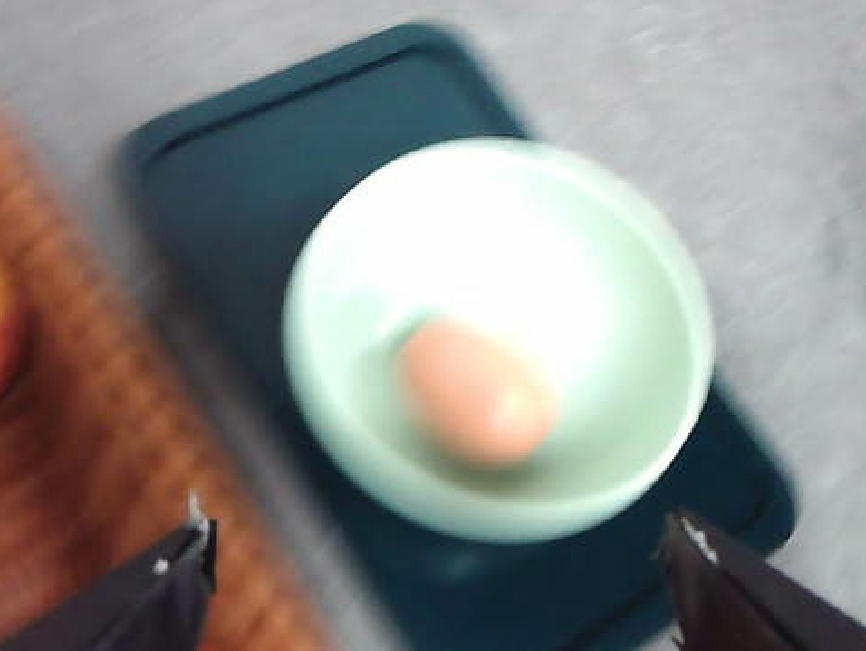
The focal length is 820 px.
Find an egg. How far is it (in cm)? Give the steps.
Pixel: (481, 398)
Edges: (408, 340), (537, 447)
Size in the image = √((537 − 408)² + (447 − 340)²) = 168 px
True size ≈ 6.4 cm
Depth = focal length × true size / size in the image = 820 × 6.4 / 168 = 31.2 cm
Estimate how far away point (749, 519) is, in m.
0.318
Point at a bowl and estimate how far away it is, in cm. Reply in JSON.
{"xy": [504, 234], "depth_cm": 31.9}
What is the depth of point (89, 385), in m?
0.247
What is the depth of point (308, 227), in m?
0.333
